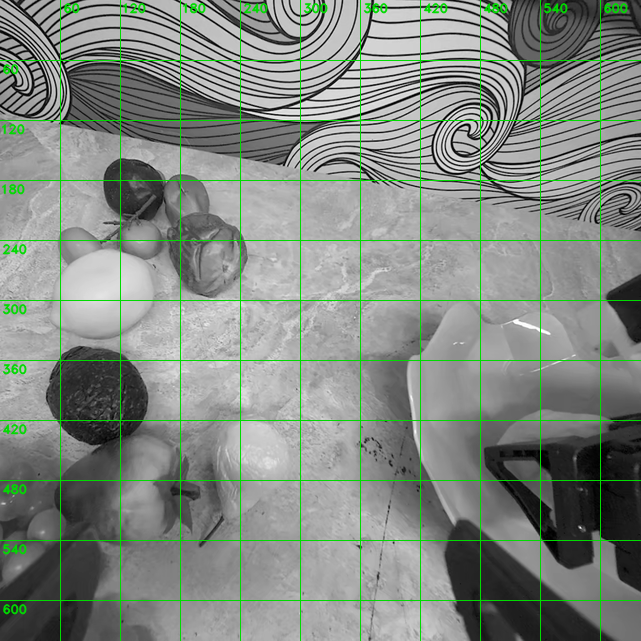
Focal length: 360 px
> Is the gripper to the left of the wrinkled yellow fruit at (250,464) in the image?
No.
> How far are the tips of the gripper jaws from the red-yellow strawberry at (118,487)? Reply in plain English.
The red-yellow strawberry at (118,487) is 13.8 cm away.
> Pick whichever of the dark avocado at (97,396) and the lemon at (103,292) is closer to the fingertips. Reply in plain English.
the dark avocado
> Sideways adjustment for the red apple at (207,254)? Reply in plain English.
Maybe 5.5 cm left.
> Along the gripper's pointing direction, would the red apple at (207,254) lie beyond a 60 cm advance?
No.
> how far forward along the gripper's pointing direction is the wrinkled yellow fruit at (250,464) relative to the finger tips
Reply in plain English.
10.3 cm or so.
